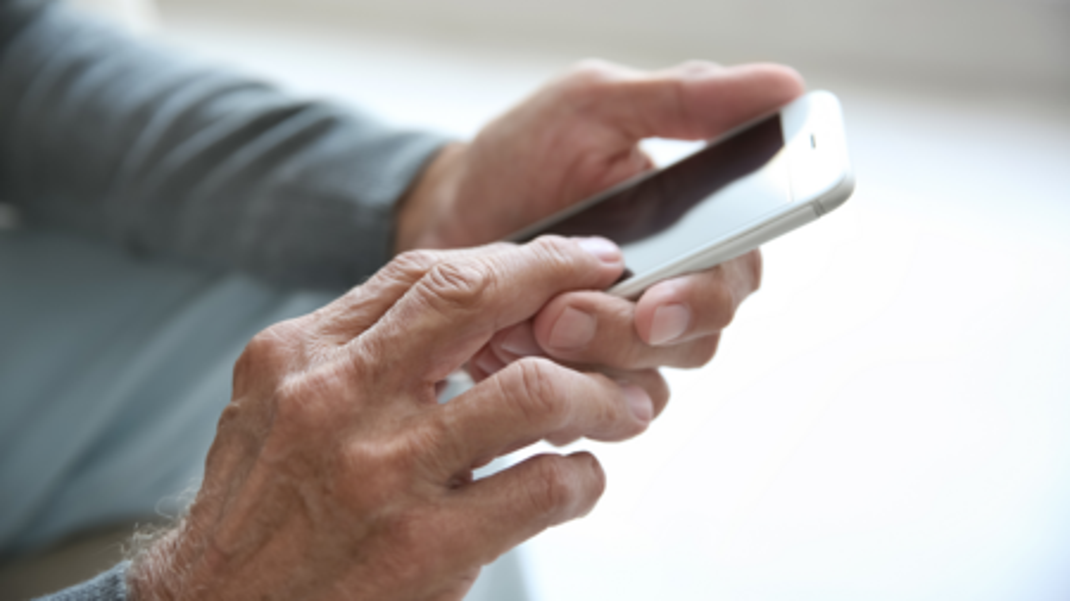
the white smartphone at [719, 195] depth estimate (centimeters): 35.5
